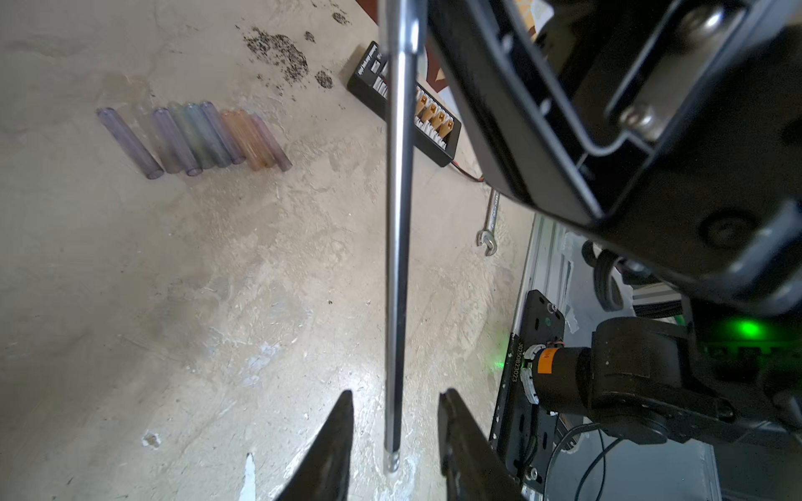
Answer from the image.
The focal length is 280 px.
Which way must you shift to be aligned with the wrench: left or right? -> right
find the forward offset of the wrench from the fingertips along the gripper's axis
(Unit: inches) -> 10.3
